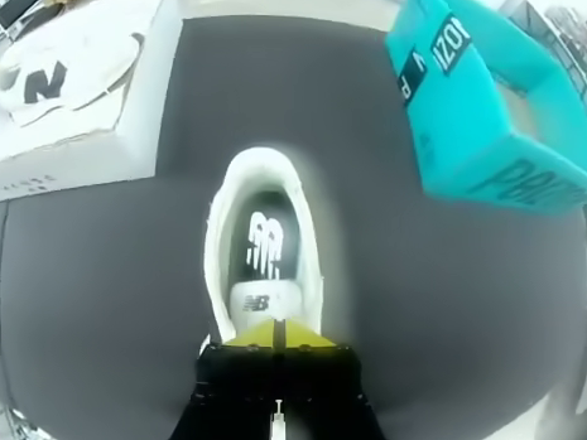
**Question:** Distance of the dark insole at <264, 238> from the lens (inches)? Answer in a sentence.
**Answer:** The dark insole at <264, 238> has a depth from the camera of 8.9 inches.

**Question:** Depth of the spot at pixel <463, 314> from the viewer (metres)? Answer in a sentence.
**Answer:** In this image, the depth of the spot at pixel <463, 314> is roughly 0.277 metres.

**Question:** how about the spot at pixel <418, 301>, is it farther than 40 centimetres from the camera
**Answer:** No.

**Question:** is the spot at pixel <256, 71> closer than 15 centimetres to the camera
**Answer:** No.

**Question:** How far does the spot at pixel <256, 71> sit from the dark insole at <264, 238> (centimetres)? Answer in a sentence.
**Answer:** The dark insole at <264, 238> and the spot at pixel <256, 71> sit about 23.7 centimetres from each other.

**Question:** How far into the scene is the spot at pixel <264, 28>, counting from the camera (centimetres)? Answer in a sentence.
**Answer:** Looking through the camera, the spot at pixel <264, 28> is about 34.1 centimetres away.

